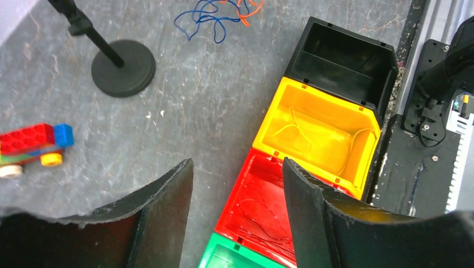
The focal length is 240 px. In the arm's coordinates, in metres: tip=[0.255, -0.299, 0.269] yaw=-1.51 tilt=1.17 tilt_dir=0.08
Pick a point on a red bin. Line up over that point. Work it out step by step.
Red bin: pixel (262, 206)
Where the gripper would land: (243, 188)
Offset right in the image ~ 0.030 m
Offset up in the image ~ -0.022 m
Image right, in the arm's axes = (cos(yaw), sin(yaw)) = (cos(-1.51), sin(-1.51)) = (0.061, -0.998)
Image up, in the arm's axes = (-sin(yaw), cos(yaw)) = (0.998, 0.061)
Move = offset right * image right + offset up * image up = 0.030 * (0.061, -0.998) + (-0.022) * (0.998, 0.061) = (-0.020, -0.031) m
Goal = tip + move = (0.255, -0.299) + (-0.020, -0.031) = (0.235, -0.330) m
Distance to move = sqrt((-0.020)**2 + (-0.031)**2) = 0.037 m
Lined up to begin with (within 0.02 m)? 0.037 >= 0.02, so no
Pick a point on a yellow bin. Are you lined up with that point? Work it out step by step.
Yellow bin: pixel (318, 131)
Where the gripper would land: (243, 188)
Offset right in the image ~ 0.130 m
Offset up in the image ~ 0.103 m
Image right, in the arm's axes = (cos(yaw), sin(yaw)) = (cos(-1.51), sin(-1.51)) = (0.061, -0.998)
Image up, in the arm's axes = (-sin(yaw), cos(yaw)) = (0.998, 0.061)
Move = offset right * image right + offset up * image up = 0.130 * (0.061, -0.998) + 0.103 * (0.998, 0.061) = (0.111, -0.123) m
Goal = tip + move = (0.255, -0.299) + (0.111, -0.123) = (0.366, -0.422) m
Distance to move = sqrt(0.111**2 + (-0.123)**2) = 0.166 m
Lined up (within 0.02 m)? 0.166 >= 0.02, so no
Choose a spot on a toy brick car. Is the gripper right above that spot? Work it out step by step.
Toy brick car: pixel (33, 146)
Where the gripper would land: (243, 188)
Offset right in the image ~ -0.305 m
Offset up in the image ~ 0.060 m
Image right, in the arm's axes = (cos(yaw), sin(yaw)) = (cos(-1.51), sin(-1.51)) = (0.061, -0.998)
Image up, in the arm's axes = (-sin(yaw), cos(yaw)) = (0.998, 0.061)
Move = offset right * image right + offset up * image up = -0.305 * (0.061, -0.998) + 0.060 * (0.998, 0.061) = (0.041, 0.308) m
Goal = tip + move = (0.255, -0.299) + (0.041, 0.308) = (0.296, 0.009) m
Distance to move = sqrt(0.041**2 + 0.308**2) = 0.311 m
Lined up (within 0.02 m)? 0.311 >= 0.02, so no
